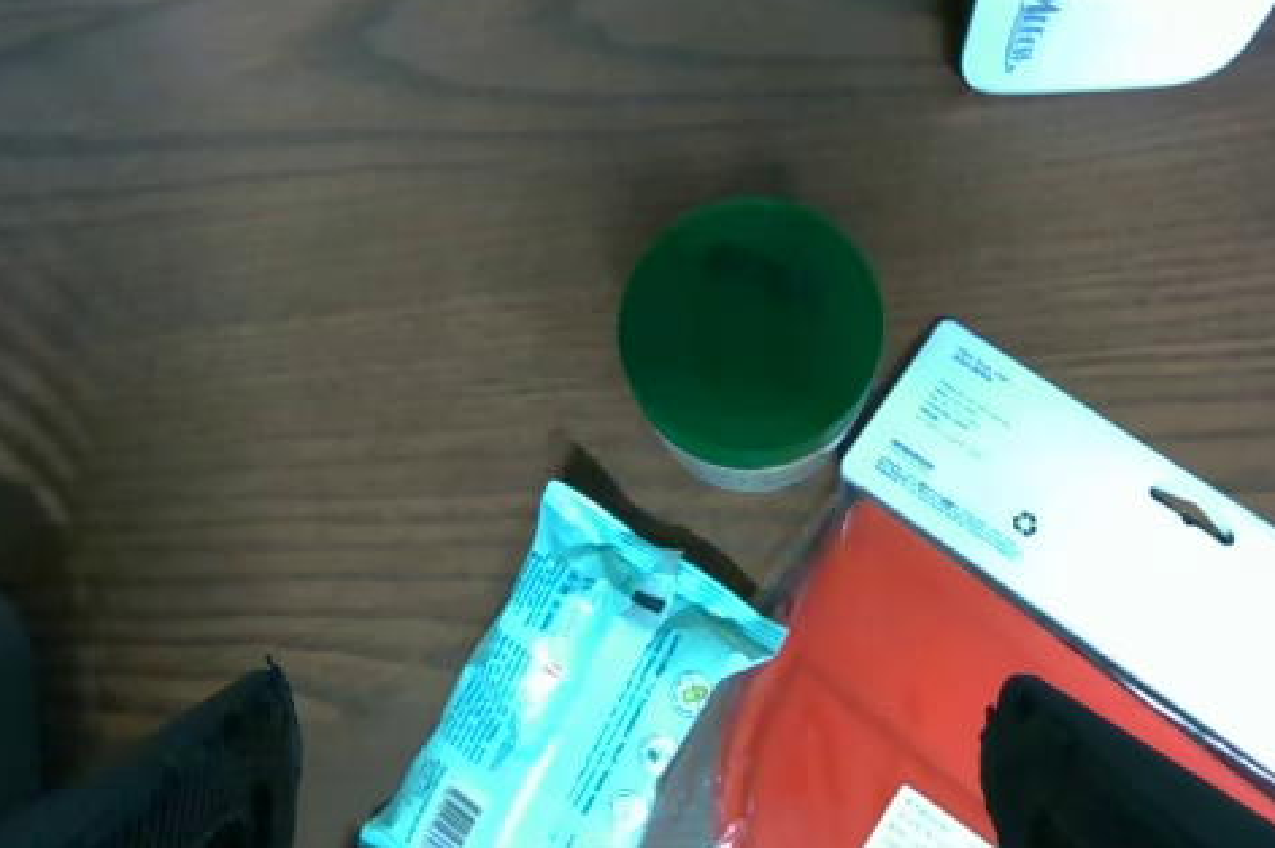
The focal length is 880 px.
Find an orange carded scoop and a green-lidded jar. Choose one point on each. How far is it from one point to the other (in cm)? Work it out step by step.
Orange carded scoop: pixel (1125, 587), depth ≈ 25.9 cm
Green-lidded jar: pixel (749, 333), depth ≈ 21.3 cm
Offset in the image plane ≈ 13.7 cm
Depth offset = 25.9 - 21.3 = 4.6 cm
Straight-line distance = sqrt(offset in the image plane^2 + depth offset^2) = sqrt(13.7^2 + 4.6^2) = 14.5 cm
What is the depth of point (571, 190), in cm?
31.5
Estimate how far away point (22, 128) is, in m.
0.351
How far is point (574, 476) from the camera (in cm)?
29.4
